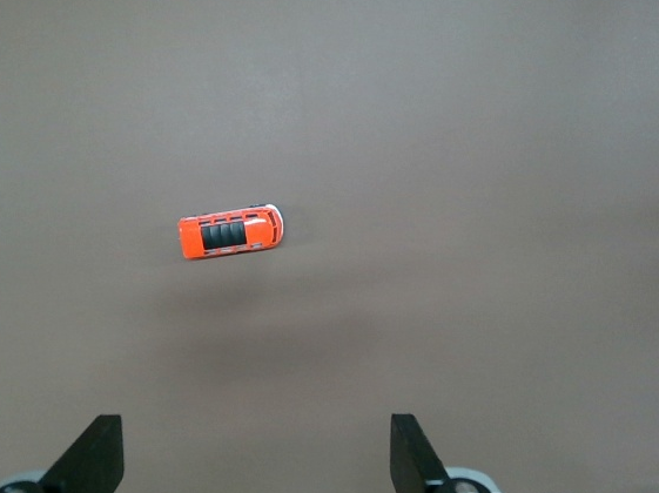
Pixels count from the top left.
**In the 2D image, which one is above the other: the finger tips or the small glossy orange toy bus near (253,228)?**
the small glossy orange toy bus near (253,228)

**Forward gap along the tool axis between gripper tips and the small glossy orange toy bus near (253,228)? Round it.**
37cm

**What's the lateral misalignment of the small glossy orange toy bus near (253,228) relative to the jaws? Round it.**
left by 3cm

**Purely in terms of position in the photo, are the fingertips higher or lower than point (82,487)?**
higher

